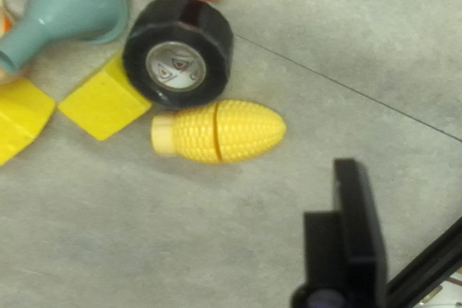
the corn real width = 4 centimetres.
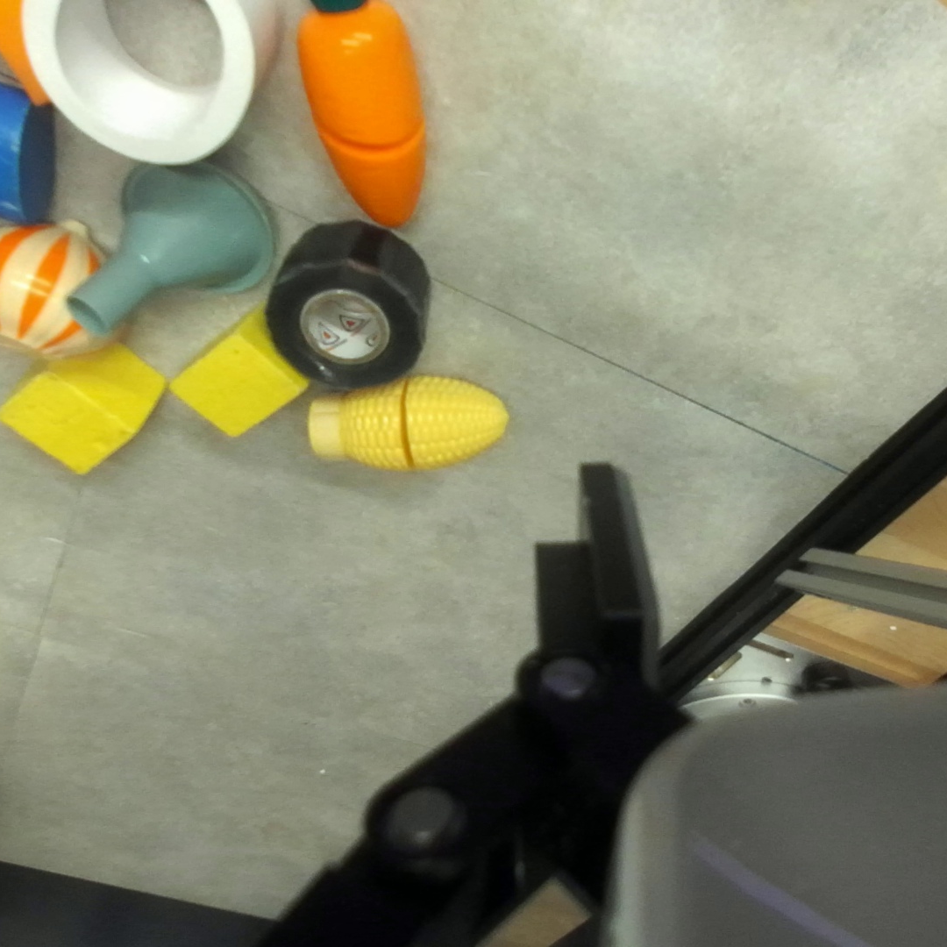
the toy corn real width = 4 centimetres.
